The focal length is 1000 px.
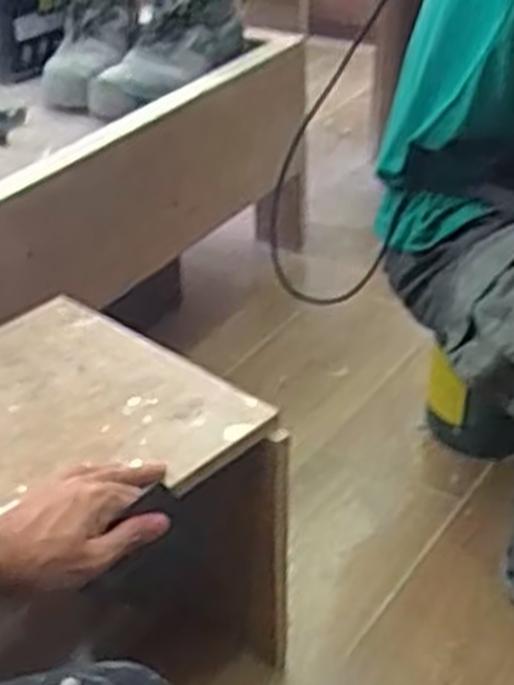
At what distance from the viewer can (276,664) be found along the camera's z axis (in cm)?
103.5

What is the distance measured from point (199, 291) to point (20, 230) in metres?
0.57

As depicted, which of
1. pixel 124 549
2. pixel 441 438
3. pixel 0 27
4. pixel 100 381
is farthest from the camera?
pixel 0 27

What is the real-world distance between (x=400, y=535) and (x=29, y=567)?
0.59m

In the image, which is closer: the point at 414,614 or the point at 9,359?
the point at 9,359

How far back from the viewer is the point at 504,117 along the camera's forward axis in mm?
1036

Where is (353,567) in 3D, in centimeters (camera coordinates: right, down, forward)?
(10.5, 24.5, 108.9)

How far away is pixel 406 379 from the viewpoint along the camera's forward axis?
146.8 cm

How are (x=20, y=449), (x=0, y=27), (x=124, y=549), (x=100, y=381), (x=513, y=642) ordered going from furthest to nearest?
(x=0, y=27), (x=513, y=642), (x=100, y=381), (x=20, y=449), (x=124, y=549)

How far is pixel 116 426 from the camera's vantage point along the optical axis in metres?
0.85

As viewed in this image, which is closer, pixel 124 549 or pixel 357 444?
pixel 124 549

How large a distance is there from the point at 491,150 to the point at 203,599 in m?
0.56

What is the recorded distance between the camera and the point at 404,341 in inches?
60.03

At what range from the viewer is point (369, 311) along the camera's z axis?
62.62 inches

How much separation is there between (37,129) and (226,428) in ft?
2.36

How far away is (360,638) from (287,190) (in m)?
0.90

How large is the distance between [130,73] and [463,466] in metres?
0.69

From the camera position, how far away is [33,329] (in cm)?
99.7

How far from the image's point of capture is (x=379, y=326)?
155.8cm

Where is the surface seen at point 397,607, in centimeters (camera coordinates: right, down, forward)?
(15.4, 29.2, 109.9)

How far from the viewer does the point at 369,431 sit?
139.1 centimetres

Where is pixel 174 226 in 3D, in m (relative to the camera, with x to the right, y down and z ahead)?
(-0.110, -0.152, 1.339)

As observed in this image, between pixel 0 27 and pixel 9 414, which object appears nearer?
pixel 9 414
